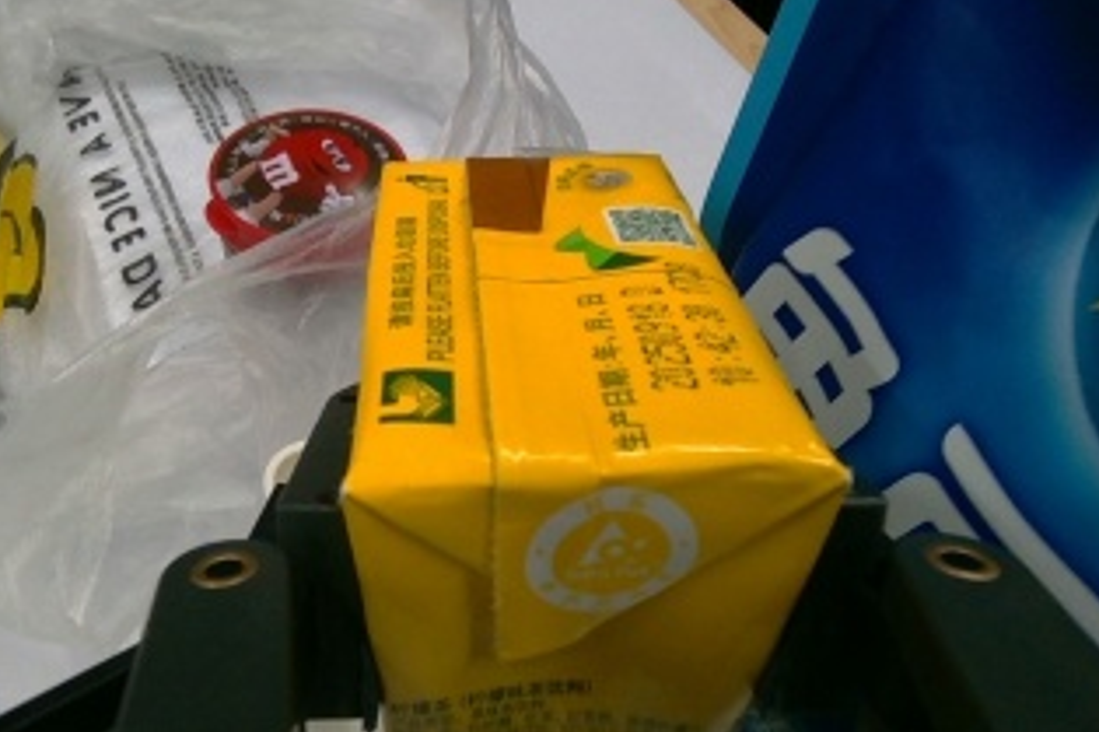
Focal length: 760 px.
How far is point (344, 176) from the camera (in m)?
0.24
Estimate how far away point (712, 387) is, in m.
0.07
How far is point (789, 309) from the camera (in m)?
0.13
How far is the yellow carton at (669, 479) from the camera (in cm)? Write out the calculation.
Actual size ≈ 4.2 cm
Endpoints: (348, 479), (845, 479)
Size in the image = 845 - 348 = 497 px
Depth = focal length · actual size / size in the image = 760 · 4.2 / 497 = 6.4 cm
